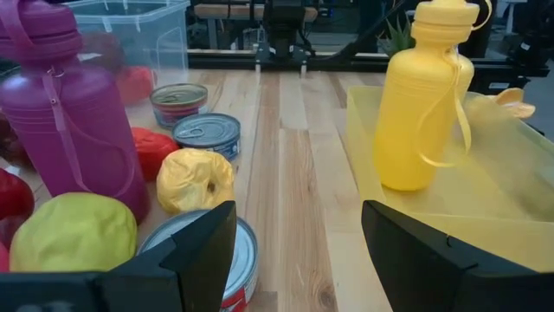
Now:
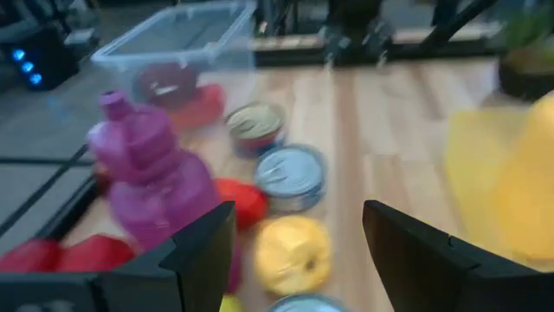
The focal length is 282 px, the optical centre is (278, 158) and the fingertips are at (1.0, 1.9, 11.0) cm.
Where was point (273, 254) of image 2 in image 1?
[173, 171]
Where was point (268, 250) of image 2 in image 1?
[169, 169]
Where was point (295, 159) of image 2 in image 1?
[214, 122]
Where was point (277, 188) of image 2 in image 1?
[193, 141]
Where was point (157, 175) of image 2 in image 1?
[56, 59]
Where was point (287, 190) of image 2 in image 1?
[203, 143]
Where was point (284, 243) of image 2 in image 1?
[186, 161]
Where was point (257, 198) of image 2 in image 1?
[171, 144]
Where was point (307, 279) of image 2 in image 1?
[208, 199]
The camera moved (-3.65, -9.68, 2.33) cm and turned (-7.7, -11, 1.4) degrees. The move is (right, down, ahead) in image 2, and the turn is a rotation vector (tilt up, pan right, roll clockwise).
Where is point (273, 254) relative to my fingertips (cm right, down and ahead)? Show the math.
Same point in image 1: (173, 171)
Lens distortion: small
With the camera's turn undone = (173, 171) rotated by (7.7, 11, -1.4) degrees = (231, 135)
Shift in y = 135 - 254 = -119 px
Pixels from centre = 135 - 158 = -23 px
Depth = (focal length * move down - pixels from centre * move ahead) / shift = (282 * (-9.68) - (-23) * 2.33) / (-119) = (-2729.76 - (-53.59)) / (-119) = -2676.17 / (-119) = 22.5 cm
Right of the camera = (x - centre x) * depth / focal length = (273 - 278) * 22.5 / 282 = -0.4 cm
Down from the camera = (y - centre y) * depth / focal length = (254 - 158) * 22.5 / 282 = 7.7 cm
Offset = (right, down, depth) - fingertips = (-0.4, 7.7, 22.5) - (1.0, 1.9, 11.0) = (-1.4, 5.8, 11.5) cm
Is that point where the fingertips would close? no
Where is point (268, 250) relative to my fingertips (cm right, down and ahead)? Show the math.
Same point in image 1: (169, 169)
Lens distortion: small
With the camera's turn undone = (169, 169) rotated by (7.7, 11, -1.4) degrees = (227, 133)
Shift in y = 133 - 250 = -117 px
Pixels from centre = 133 - 158 = -25 px
Depth = (focal length * move down - pixels from centre * move ahead) / shift = (282 * (-9.68) - (-25) * 2.33) / (-117) = (-2729.76 - (-58.25)) / (-117) = -2671.51 / (-117) = 22.8 cm
Right of the camera = (x - centre x) * depth / focal length = (268 - 278) * 22.8 / 282 = -0.8 cm
Down from the camera = (y - centre y) * depth / focal length = (250 - 158) * 22.8 / 282 = 7.4 cm
Offset = (right, down, depth) - fingertips = (-0.8, 7.4, 22.8) - (1.0, 1.9, 11.0) = (-1.8, 5.5, 11.8) cm
Is that point where the fingertips would close? no
